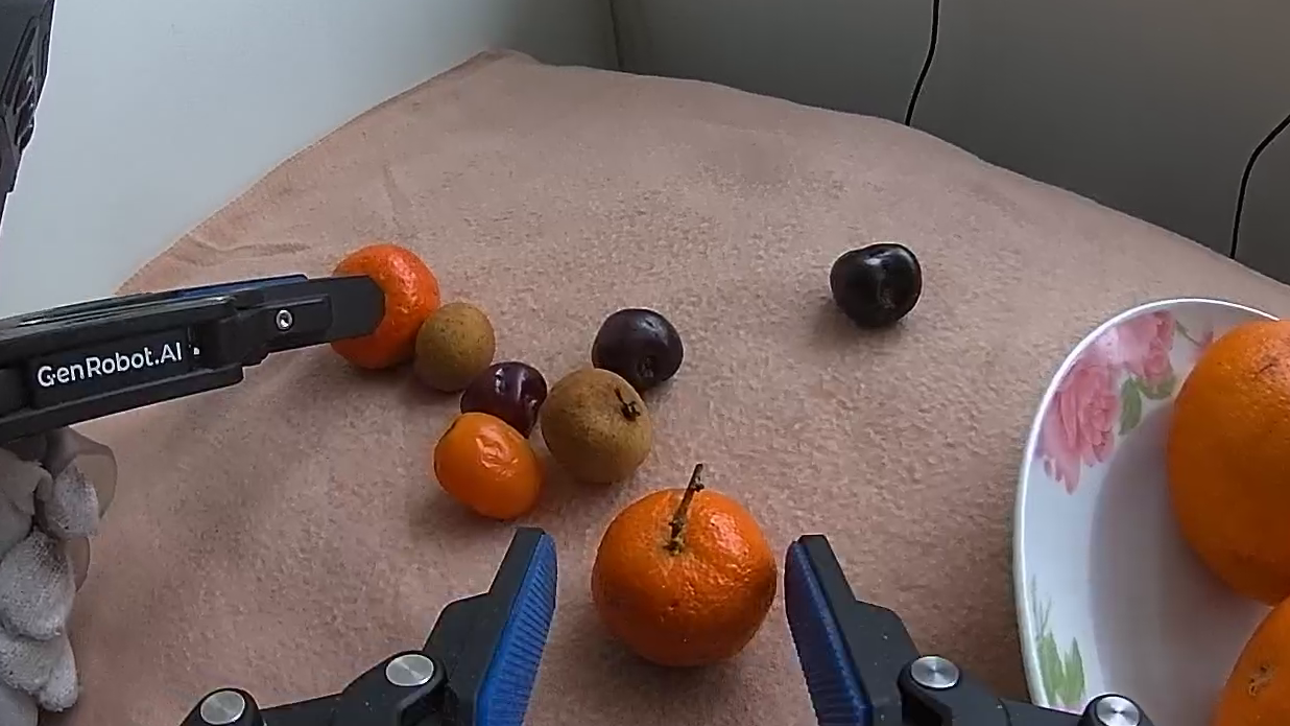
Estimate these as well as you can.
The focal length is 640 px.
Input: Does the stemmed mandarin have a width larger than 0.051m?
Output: No.
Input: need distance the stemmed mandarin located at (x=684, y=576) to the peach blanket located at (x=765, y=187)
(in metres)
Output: 0.177
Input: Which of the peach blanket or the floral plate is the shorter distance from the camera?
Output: floral plate
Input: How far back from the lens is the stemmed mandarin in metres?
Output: 0.116
